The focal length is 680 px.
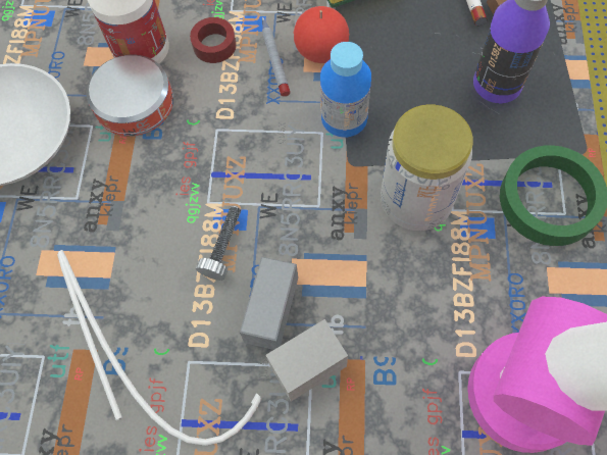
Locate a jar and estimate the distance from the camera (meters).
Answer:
[425,166], 0.561 meters

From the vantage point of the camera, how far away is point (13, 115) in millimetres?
736

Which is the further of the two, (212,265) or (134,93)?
(134,93)

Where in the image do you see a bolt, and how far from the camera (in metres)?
[219,248], 0.652 metres

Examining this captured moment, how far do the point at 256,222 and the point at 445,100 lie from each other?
0.244 metres

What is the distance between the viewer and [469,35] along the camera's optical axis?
2.505 ft

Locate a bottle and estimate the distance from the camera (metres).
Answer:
(125,8), 0.673 metres

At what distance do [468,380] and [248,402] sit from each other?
19.7 cm

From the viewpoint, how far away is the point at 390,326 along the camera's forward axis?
2.089 ft

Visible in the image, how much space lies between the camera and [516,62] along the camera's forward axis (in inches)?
26.02

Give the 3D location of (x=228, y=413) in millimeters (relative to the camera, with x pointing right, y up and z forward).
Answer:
(-66, -164, 612)

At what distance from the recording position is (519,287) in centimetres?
64.7

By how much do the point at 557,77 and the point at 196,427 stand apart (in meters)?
0.520

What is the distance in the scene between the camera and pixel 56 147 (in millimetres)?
681

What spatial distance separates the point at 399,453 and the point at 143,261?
29.7 centimetres

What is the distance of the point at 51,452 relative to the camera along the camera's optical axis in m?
0.605

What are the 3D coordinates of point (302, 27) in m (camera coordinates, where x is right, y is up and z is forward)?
(-0.001, 0.211, 0.714)

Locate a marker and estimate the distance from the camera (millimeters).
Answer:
[275,59], 746 millimeters

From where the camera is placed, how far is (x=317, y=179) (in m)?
0.699
